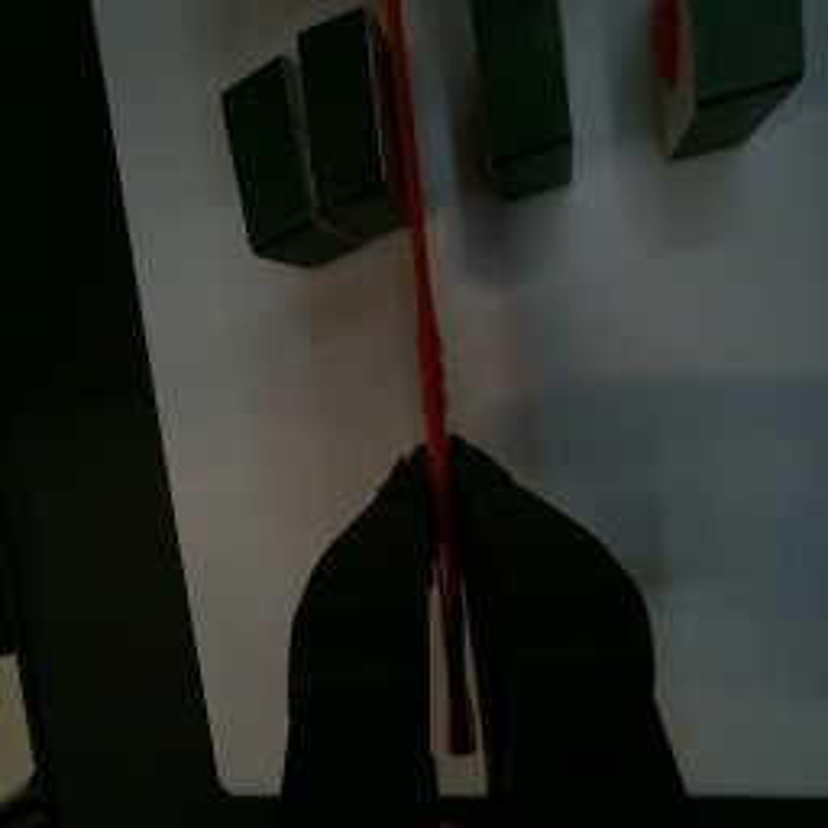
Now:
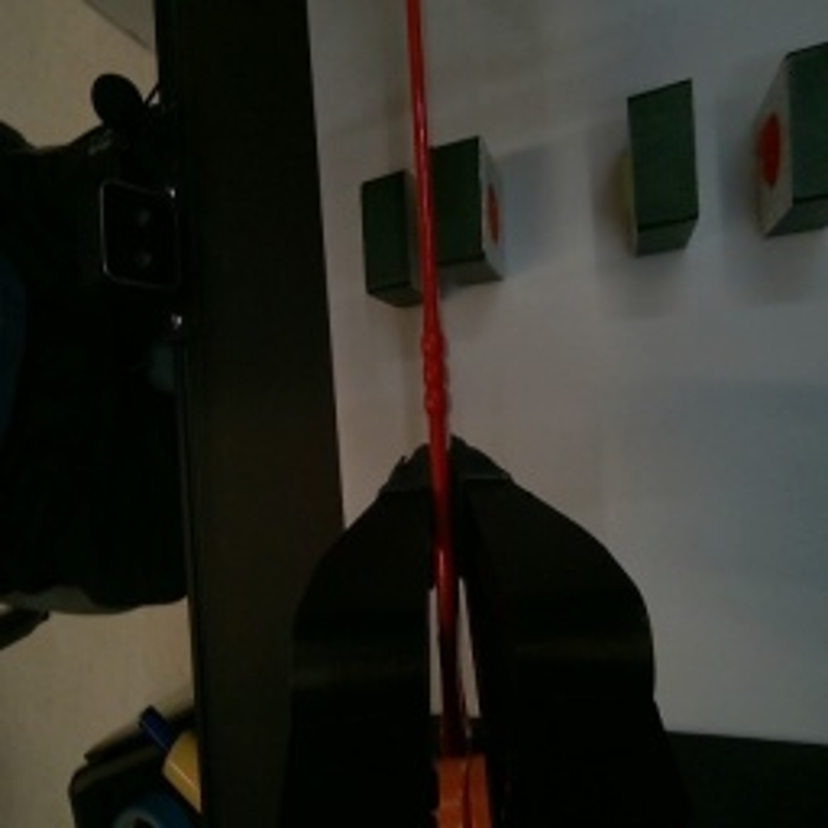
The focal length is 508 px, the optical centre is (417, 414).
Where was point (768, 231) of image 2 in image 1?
[672, 151]
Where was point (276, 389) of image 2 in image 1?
[92, 408]
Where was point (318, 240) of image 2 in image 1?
[122, 211]
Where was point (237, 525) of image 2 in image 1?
[66, 580]
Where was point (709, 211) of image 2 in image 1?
[599, 131]
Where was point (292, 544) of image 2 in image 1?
[132, 598]
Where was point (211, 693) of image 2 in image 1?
[57, 783]
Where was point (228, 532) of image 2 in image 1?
[55, 588]
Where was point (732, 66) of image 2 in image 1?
out of view
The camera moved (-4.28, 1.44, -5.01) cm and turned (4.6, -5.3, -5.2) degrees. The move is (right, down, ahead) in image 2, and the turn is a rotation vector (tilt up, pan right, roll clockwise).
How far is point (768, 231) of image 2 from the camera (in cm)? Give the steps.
Same point in image 1: (672, 151)
Lens distortion: small, but non-square pixels can throw off triangulation
Estimated depth ≈ 18.4 cm
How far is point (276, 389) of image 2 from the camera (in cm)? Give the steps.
Same point in image 1: (92, 408)
Lens distortion: small
With the camera's turn undone = (92, 408) rotated by (-4.6, 5.3, 5.2) degrees = (155, 422)
Parallax in x = 155 − 276 = -121 px
Pixels from centre = 155 − 417 = -262 px
Depth = (focal length × move right − pixels from centre × move ahead) ÷ parallax = (508 × (-4.28) − (-262) × (-5.01)) ÷ (-121) = (-2174.24 − 1312.62) ÷ (-121) = -3486.86 ÷ (-121) = 28.8 cm
